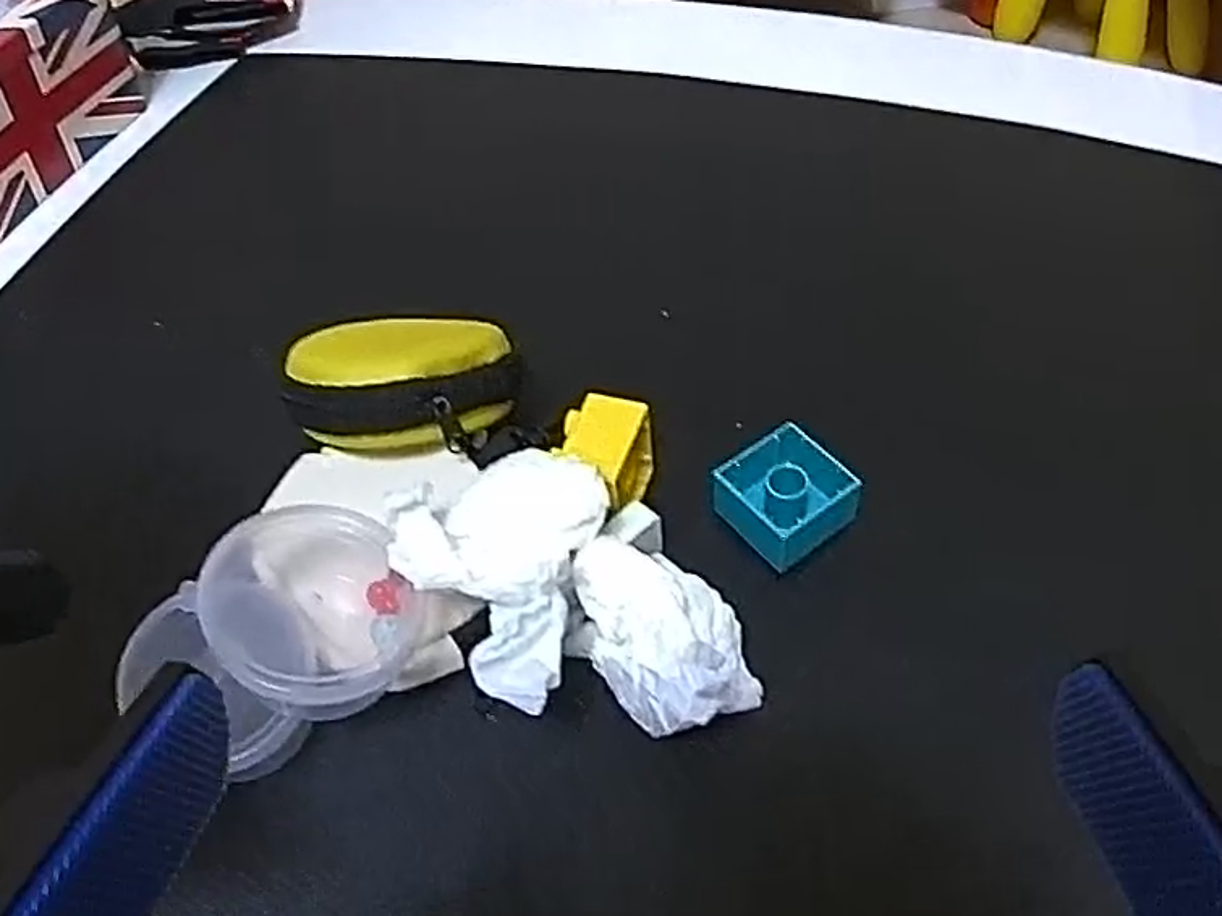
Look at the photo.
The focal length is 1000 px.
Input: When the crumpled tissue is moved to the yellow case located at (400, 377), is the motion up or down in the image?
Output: up
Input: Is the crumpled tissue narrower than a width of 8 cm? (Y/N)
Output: Y
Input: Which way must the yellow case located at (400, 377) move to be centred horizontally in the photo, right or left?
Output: right
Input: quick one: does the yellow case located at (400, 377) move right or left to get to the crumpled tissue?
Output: right
